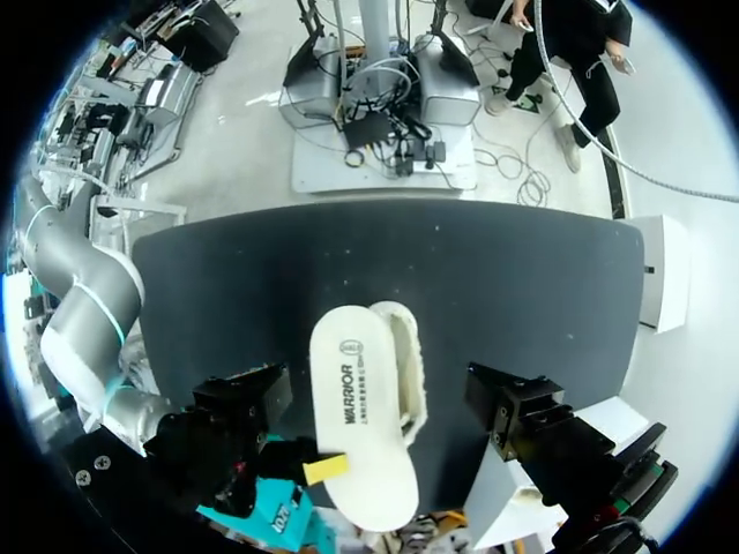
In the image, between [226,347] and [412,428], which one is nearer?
[412,428]

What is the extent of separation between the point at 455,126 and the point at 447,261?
902mm

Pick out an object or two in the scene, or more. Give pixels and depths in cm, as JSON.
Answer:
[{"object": "insole", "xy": [359, 417], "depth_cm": 17.3}]

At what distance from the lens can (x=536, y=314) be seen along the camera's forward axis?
1.047 feet

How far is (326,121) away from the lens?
868mm

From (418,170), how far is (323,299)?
76.6cm

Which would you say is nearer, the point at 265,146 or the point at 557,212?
the point at 557,212

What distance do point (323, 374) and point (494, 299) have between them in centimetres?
26.0

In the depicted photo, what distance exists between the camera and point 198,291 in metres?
0.35

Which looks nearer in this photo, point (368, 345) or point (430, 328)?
point (368, 345)

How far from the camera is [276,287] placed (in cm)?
34.2

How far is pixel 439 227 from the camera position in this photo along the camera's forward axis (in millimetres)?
315

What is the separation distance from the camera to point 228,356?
1.198 ft

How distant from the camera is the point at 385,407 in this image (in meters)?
0.17

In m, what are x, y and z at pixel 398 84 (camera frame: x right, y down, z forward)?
(0.092, -0.809, 0.747)

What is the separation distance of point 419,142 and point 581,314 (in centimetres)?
86.7

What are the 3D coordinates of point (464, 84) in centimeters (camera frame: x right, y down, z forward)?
(33.5, -75.4, 65.0)

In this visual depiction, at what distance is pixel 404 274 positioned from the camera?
32.6cm
